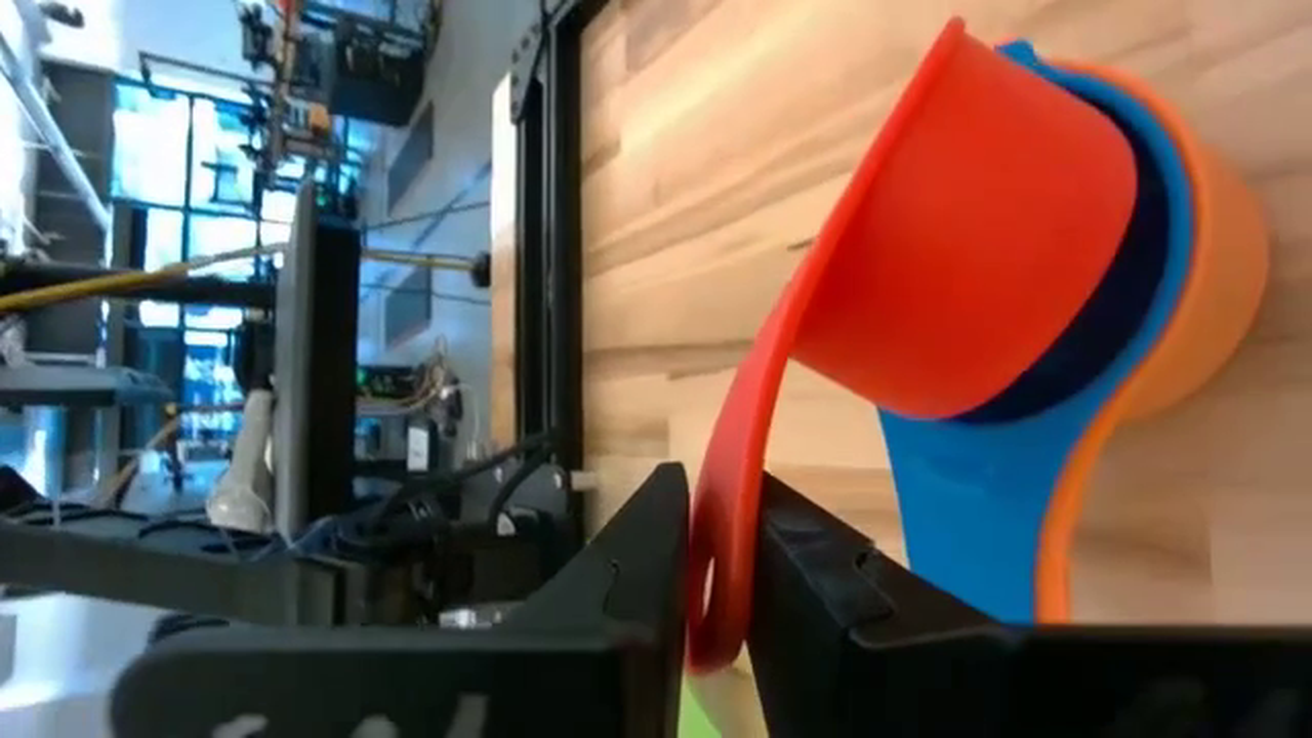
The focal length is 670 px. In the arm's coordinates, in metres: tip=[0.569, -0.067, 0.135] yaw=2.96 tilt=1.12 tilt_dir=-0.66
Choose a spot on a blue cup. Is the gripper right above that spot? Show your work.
Blue cup: at (964, 515)
Going straight down, the gripper lands at: (981, 470)
Offset right in the image ≈ -0.004 m
Offset up in the image ≈ -0.010 m
Image right, in the arm's axes = (cos(yaw), sin(yaw)) = (cos(2.96), sin(2.96)) = (-0.984, 0.181)
Image up, in the arm's axes = (-sin(yaw), cos(yaw)) = (-0.181, -0.984)
Move = offset right × image right + offset up × image up = -0.004 × (-0.984, 0.181) + (-0.010) × (-0.181, -0.984) = (0.006, 0.009) m
Target = tip + move = (0.569, -0.067) + (0.006, 0.009) = (0.575, -0.058) m
Distance to move = √(0.006² + 0.009²) = 0.011 m
Lined up (within 0.02 m)? 0.011 < 0.02, so yes
